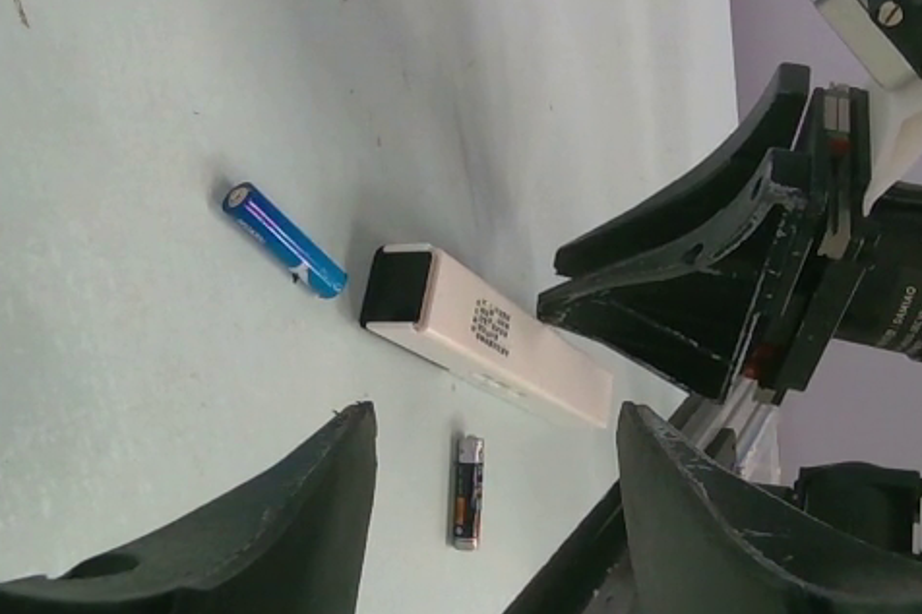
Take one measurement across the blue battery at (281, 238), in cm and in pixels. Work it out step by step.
True size ≈ 4.4 cm
Endpoints: (231, 191), (338, 292)
Apparent size = √((338 − 231)² + (292 − 191)²) = 147 px
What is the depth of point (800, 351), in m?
0.251
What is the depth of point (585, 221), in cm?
40.6
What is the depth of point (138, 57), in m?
0.182
